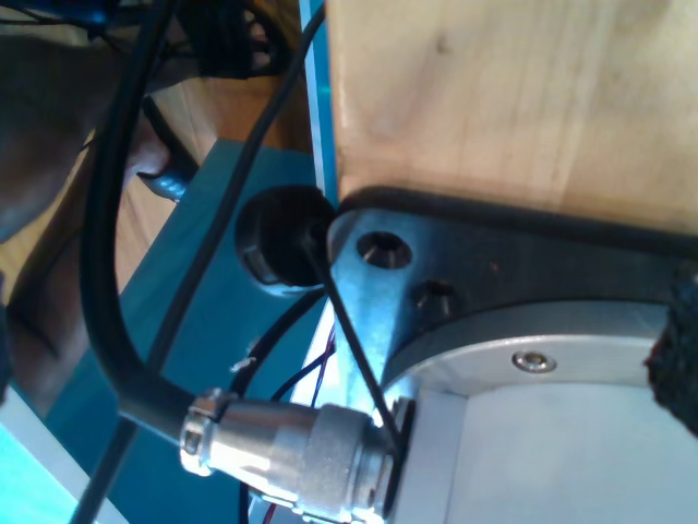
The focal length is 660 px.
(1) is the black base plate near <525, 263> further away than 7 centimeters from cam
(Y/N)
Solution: Y
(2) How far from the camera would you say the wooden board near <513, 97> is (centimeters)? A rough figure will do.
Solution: 11 centimeters
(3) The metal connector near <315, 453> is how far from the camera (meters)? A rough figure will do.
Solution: 0.15 meters
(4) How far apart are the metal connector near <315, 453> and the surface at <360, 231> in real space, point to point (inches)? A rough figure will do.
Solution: 2 inches
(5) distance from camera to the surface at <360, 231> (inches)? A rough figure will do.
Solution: 5 inches
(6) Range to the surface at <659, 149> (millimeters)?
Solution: 109 millimeters
